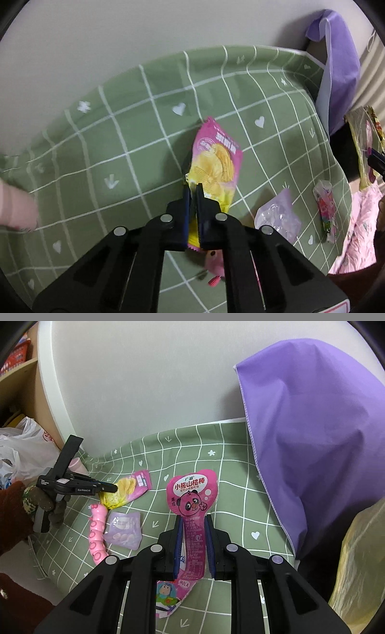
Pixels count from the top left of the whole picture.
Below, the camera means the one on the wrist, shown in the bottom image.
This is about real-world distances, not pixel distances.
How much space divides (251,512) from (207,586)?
12.1 centimetres

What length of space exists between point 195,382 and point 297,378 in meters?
0.178

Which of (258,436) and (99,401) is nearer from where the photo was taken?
(258,436)

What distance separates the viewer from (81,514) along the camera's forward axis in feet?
0.894

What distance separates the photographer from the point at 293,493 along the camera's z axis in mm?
213

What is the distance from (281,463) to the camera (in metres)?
0.198

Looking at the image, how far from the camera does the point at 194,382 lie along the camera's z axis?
0.744ft

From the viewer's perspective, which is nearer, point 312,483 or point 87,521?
point 312,483

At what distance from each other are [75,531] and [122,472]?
0.197 m

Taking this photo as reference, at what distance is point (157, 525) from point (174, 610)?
0.142m

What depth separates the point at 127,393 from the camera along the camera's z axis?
0.262 metres

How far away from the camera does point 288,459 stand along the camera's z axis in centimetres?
19.1

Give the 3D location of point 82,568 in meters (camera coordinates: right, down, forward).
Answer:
(-0.196, 0.153, 0.178)

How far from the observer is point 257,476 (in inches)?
8.71

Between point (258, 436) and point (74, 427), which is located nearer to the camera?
point (258, 436)

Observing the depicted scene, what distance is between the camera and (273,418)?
17.4 cm

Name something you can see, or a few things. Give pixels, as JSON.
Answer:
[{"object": "dark red sleeve", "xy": [11, 514]}]

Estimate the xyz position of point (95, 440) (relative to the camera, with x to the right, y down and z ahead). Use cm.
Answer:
(-30.3, -13.3, 38.3)
